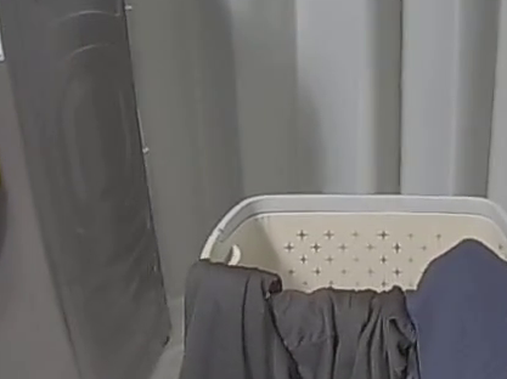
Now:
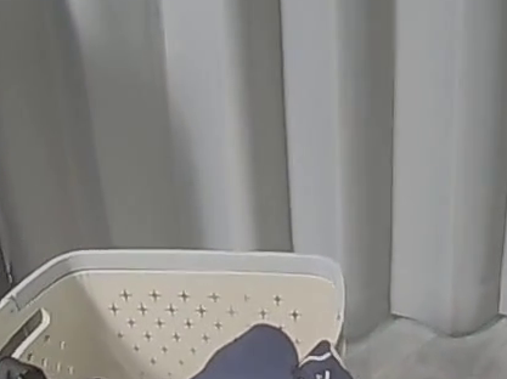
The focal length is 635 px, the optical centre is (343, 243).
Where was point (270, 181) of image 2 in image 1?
[388, 149]
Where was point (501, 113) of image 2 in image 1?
out of view
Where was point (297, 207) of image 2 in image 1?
[407, 174]
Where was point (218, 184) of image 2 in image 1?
[346, 150]
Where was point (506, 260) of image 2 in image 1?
out of view
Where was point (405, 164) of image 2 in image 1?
[503, 136]
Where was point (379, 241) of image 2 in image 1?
hidden
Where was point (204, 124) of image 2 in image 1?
[334, 97]
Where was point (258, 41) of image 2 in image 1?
[386, 26]
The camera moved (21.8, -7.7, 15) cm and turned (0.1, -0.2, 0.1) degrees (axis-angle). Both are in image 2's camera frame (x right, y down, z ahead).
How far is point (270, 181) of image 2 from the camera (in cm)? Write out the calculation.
Match in image 1: (388, 149)
Lens distortion: small
With the camera's turn undone = (388, 149) rotated by (-0.1, 0.2, -0.1) degrees = (390, 150)
Shift in x = 390 - 270 = 120 px
Pixels from centre = 390 - 343 = 47 px
Depth = (focal length * move right - pixels from centre * move ahead) / shift = (635 * 21.8 - 47 * 15) / 120 = (13843 - 705) / 120 = 13138 / 120 = 109.5 cm
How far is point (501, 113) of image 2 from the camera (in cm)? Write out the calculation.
Match in image 1: out of view, so can't triangulate
Estimated depth: about 104.4 cm
